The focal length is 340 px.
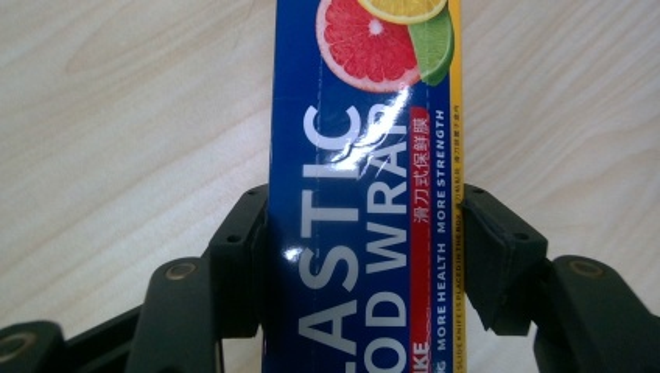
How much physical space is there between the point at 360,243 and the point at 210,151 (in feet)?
0.254

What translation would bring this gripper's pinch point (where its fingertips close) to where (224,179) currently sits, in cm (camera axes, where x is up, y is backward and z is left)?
(1.0, -1.8, 5.1)

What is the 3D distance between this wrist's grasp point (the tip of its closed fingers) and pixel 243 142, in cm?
5.4

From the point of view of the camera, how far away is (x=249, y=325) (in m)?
0.076

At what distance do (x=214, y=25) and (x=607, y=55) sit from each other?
185 millimetres

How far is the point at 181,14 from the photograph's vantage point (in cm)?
13.4

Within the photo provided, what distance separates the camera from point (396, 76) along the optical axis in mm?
89

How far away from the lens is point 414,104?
0.088 m

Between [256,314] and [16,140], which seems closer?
[256,314]

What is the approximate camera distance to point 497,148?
15.1 centimetres

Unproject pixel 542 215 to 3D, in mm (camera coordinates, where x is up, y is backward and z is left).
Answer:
(-13, -152, -96)

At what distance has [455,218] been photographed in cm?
8.6

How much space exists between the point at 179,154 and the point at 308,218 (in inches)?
2.85

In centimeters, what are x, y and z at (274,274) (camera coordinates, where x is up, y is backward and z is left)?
(-2.2, -8.3, 1.4)

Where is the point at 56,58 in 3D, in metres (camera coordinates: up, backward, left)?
(0.048, -0.126, 0.103)

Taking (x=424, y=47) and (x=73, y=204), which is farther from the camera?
(x=73, y=204)

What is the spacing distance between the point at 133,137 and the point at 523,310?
0.137 metres

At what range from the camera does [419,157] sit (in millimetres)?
87

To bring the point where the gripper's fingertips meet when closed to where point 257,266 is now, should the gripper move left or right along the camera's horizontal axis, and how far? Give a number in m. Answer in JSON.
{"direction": "left", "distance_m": 0.026}

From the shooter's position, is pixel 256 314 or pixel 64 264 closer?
pixel 256 314

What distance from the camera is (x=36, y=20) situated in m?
0.126

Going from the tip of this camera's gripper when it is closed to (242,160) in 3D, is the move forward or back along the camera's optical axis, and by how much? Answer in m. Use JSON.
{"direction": "forward", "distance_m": 0.020}

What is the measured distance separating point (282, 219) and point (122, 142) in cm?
8.3

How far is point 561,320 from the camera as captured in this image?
0.061 m

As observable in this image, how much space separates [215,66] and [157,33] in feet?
0.083
